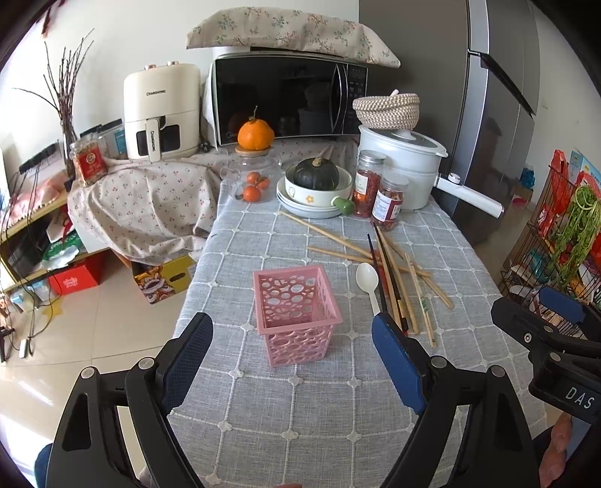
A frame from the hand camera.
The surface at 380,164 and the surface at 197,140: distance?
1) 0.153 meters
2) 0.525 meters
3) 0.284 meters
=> 2
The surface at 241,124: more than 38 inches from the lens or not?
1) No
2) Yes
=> 1
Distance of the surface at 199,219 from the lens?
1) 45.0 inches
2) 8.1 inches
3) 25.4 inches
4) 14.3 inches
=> 3
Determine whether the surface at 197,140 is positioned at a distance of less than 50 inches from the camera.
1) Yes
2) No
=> 1
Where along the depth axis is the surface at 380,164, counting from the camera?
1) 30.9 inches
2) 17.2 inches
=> 2
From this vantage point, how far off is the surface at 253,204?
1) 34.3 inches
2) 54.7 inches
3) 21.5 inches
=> 3
